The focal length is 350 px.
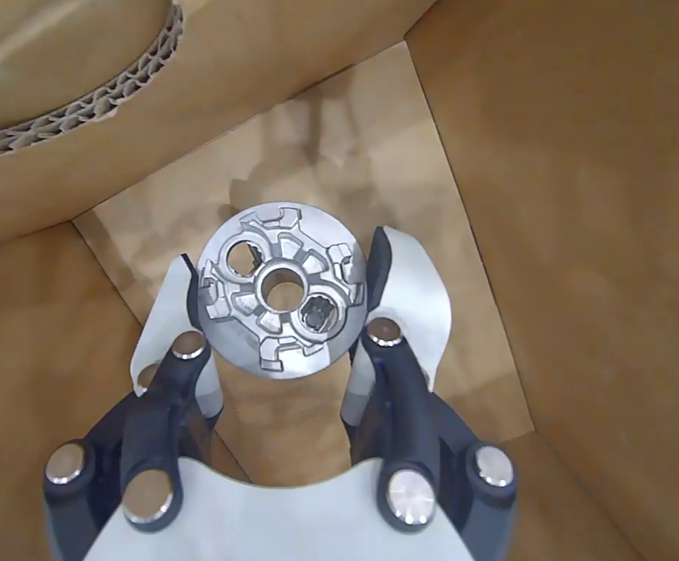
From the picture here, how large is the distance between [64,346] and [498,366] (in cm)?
26.6

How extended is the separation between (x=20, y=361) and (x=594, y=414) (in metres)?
0.260

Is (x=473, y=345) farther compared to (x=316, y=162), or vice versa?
(x=473, y=345)

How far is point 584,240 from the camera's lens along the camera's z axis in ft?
0.421

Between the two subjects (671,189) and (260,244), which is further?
(260,244)

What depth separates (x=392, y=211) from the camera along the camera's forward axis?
21.4 centimetres

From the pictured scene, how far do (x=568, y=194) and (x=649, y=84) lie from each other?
50 mm

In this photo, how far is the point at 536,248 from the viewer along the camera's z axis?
161 mm

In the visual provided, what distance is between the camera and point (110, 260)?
19.9 centimetres

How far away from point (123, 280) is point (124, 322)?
2.6cm

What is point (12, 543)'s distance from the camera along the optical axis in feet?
0.347

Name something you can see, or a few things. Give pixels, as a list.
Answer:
- metal disc (276, 304)

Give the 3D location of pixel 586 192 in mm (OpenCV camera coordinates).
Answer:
(77, -27, 114)

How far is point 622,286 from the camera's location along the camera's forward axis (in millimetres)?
121

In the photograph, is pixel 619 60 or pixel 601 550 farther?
pixel 601 550

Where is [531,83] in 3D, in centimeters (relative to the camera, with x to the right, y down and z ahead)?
(6.1, -6.2, 11.1)

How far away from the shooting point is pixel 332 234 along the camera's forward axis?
119 millimetres

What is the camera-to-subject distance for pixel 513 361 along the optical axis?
26.6cm
